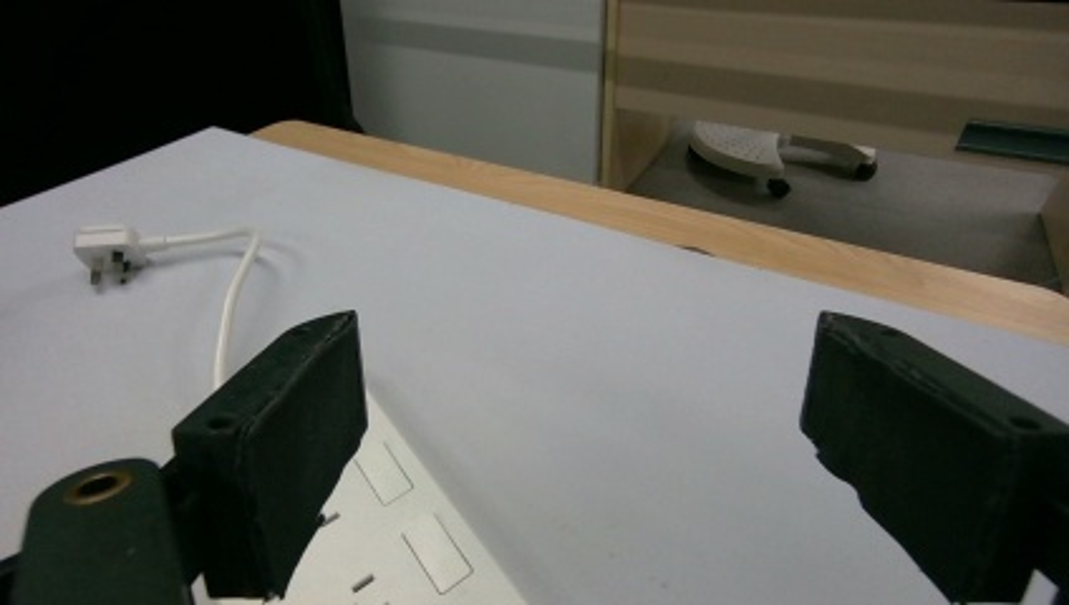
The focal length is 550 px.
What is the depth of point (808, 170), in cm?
182.3
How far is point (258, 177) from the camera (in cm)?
51.6
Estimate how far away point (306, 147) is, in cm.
60.4
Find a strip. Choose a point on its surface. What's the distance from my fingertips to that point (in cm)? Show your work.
Where the fingertips would meet: pixel (576, 334), depth ≈ 11.2 cm
Strip: pixel (417, 540), depth ≈ 20.5 cm
Ahead = object depth - fingertip depth = 20.5 - 11.2 = 9.3 cm
Right of the fingertips ≈ -5.2 cm
Down from the fingertips ≈ 8.3 cm
Total distance = sqrt(ahead^2 + right^2 + down^2) = sqrt(9.3^2 + (-5.2)^2 + 8.3^2) = 13.5 cm
